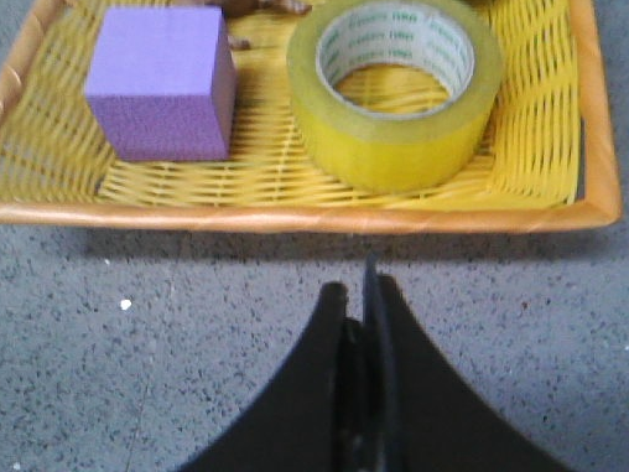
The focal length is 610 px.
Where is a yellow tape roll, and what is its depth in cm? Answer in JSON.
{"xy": [422, 29], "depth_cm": 34.3}
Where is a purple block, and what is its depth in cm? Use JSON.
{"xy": [161, 81], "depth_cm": 28.9}
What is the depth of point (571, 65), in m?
0.301
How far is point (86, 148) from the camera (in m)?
0.327
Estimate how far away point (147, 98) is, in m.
0.293
